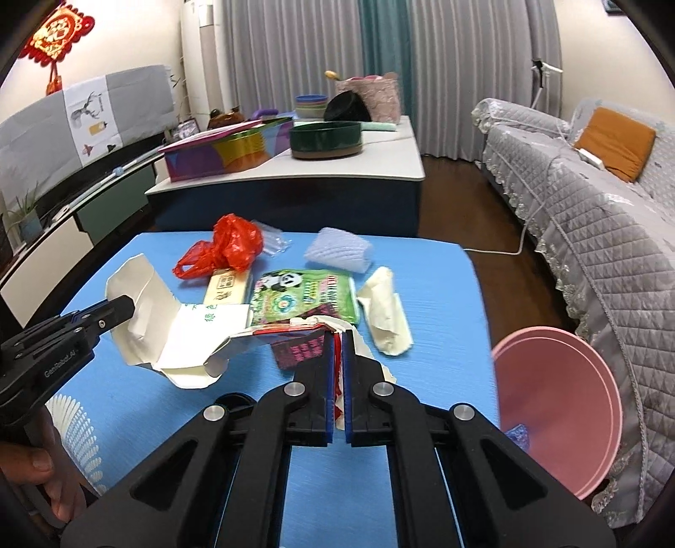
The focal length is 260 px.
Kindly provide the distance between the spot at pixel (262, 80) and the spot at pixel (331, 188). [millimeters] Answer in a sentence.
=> The actual distance between the spot at pixel (262, 80) and the spot at pixel (331, 188) is close to 2172 millimeters.
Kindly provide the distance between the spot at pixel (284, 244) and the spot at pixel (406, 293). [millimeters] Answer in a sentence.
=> The actual distance between the spot at pixel (284, 244) and the spot at pixel (406, 293) is close to 197 millimeters.
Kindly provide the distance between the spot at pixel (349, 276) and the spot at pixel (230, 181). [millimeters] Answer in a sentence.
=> The actual distance between the spot at pixel (349, 276) and the spot at pixel (230, 181) is close to 267 millimeters.
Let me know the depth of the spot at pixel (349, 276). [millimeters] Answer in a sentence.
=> The z-distance from the camera to the spot at pixel (349, 276) is 328 millimeters.
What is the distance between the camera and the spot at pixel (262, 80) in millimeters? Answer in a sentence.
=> The spot at pixel (262, 80) sits 1713 millimeters from the camera.
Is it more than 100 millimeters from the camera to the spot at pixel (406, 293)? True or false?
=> True.
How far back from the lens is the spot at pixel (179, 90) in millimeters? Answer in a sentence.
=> The estimated depth of the spot at pixel (179, 90) from the camera is 1356 millimeters.
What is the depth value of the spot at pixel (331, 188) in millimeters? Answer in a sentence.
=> Looking through the camera, the spot at pixel (331, 188) is about 371 millimeters away.
